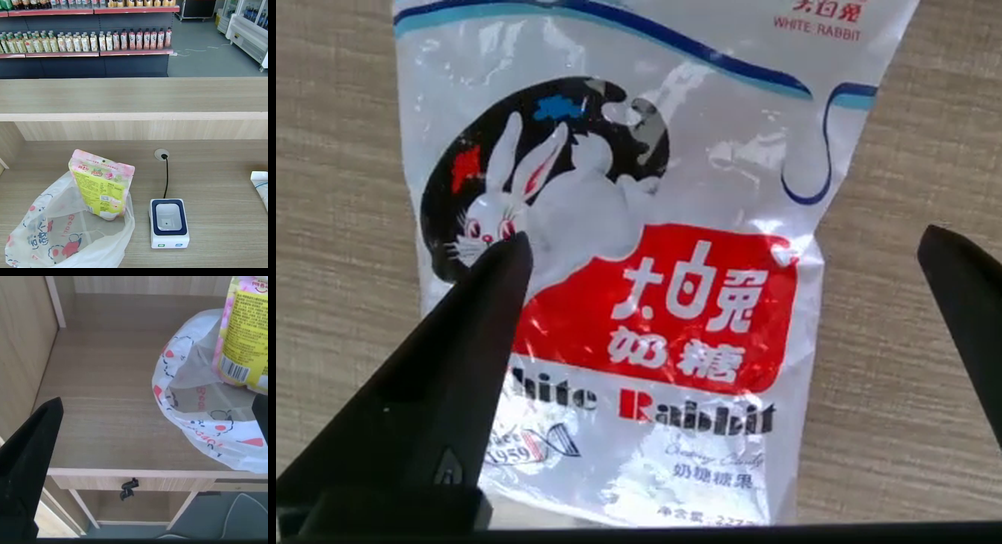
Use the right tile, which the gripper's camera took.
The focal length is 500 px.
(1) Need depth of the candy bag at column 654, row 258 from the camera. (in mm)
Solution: 120
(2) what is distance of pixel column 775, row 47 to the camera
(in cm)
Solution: 10.7
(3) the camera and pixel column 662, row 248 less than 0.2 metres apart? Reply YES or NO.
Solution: YES
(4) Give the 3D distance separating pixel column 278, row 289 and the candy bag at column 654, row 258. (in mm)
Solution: 149
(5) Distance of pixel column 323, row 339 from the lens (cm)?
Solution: 19.0
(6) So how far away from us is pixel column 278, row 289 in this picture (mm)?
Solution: 188
